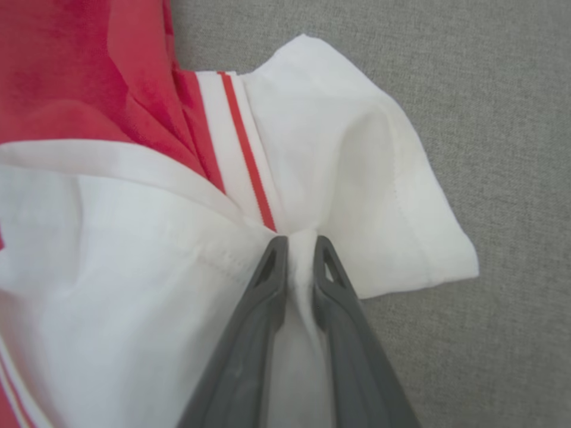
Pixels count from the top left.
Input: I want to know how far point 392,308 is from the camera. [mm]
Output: Around 102 mm
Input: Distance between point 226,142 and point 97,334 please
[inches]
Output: Around 2.9 in
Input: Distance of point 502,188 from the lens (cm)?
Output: Around 10.8 cm
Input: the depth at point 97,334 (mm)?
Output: Around 84 mm
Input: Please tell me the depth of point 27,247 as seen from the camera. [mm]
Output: Around 91 mm
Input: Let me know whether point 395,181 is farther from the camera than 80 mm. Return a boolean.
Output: True
